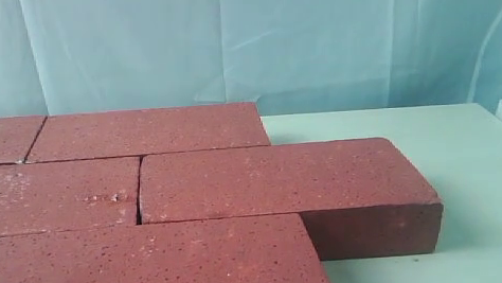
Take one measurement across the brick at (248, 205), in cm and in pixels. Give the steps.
Physical size ≈ 23.0 cm
Edges: (141, 212), (435, 193)
Size in pixels = sqrt((435 - 141)^2 + (212 - 193)^2) = 295 px
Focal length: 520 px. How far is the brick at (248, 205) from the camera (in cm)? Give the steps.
Distance = focal length * physical size / size in pixels = 520 * 23.0 / 295 = 40.5 cm
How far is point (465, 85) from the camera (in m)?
0.729
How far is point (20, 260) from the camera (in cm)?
36.6
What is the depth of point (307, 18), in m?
0.675
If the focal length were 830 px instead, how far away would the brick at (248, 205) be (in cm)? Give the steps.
Distance = focal length * physical size / size in pixels = 830 * 23.0 / 295 = 64.7 cm
